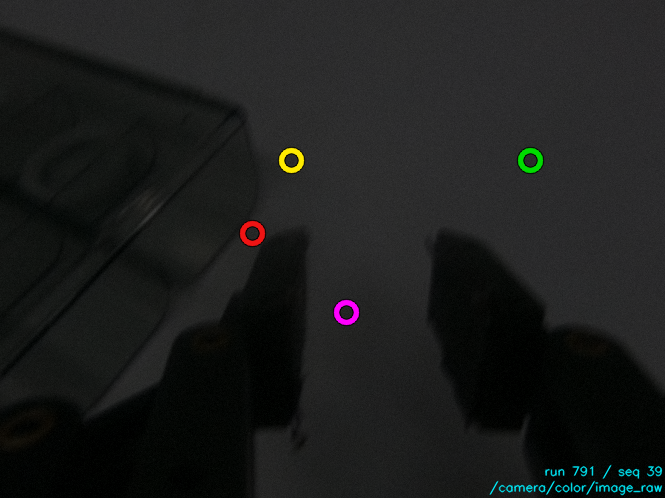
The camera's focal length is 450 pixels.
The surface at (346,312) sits 172 millimeters from the camera.
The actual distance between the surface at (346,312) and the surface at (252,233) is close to 56 millimeters.
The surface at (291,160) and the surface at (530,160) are 113 millimeters apart.
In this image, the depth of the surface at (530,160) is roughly 211 millimeters.
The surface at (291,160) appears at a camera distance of 220 millimeters.
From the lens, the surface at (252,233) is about 195 millimeters away.
